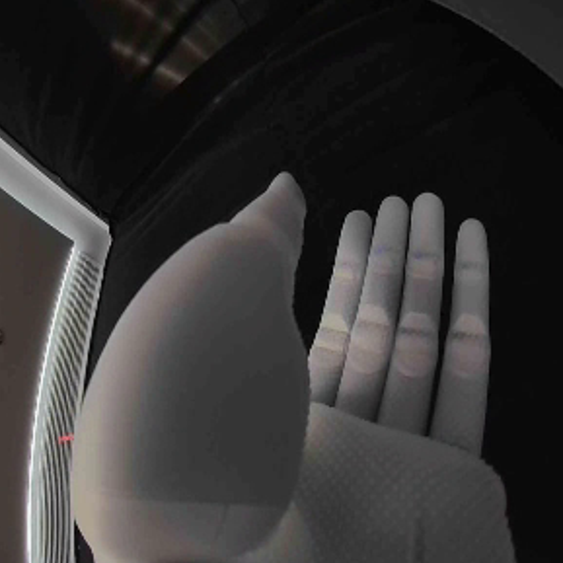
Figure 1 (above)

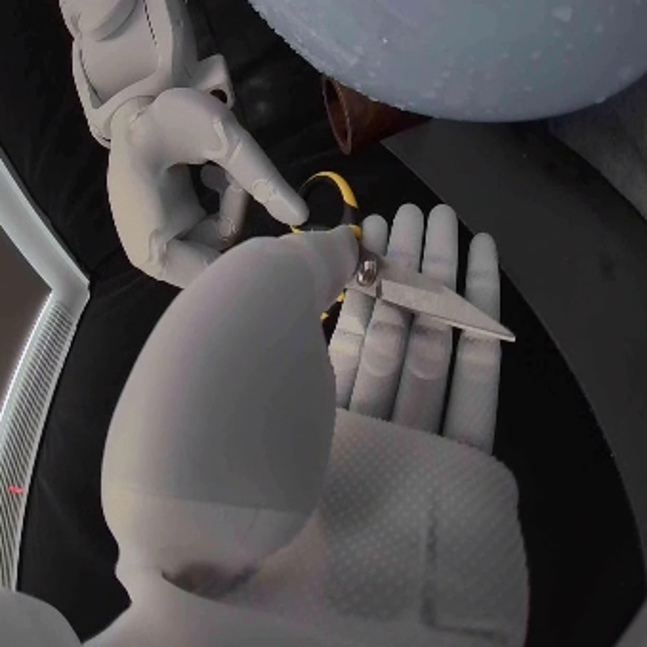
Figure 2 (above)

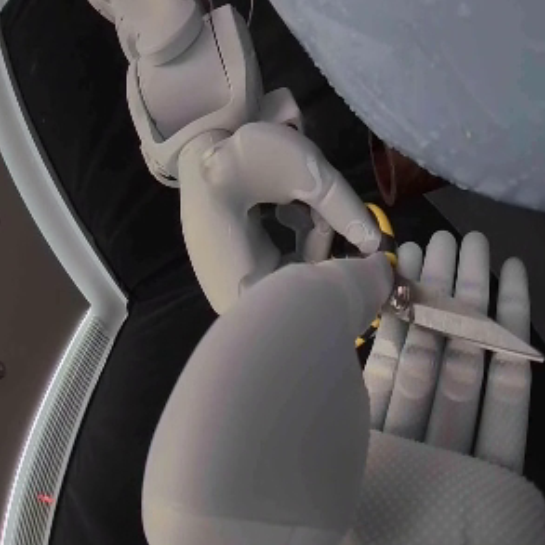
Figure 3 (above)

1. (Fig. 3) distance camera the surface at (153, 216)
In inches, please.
The estimated depth of the surface at (153, 216) from the camera is 46.9 inches.
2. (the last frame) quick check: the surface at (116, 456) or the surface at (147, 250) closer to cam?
Checking the surface at (116, 456) against the surface at (147, 250), the one with less depth is the surface at (116, 456).
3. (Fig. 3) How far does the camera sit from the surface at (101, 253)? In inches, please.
Measured from the camera, the surface at (101, 253) is 49.7 inches away.
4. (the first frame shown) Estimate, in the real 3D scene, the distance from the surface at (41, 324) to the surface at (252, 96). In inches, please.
In the real scene, the surface at (41, 324) and the surface at (252, 96) are separated by 53.4 inches, point to point.
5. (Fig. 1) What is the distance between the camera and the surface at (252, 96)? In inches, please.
Seen from the camera, the surface at (252, 96) lies at a depth of 39.3 inches.
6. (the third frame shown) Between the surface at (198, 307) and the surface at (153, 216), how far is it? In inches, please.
The direct distance between the surface at (153, 216) and the surface at (198, 307) works out to 17.0 inches.
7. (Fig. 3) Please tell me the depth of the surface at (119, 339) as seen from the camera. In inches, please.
From the lens, the surface at (119, 339) is about 52.6 inches away.
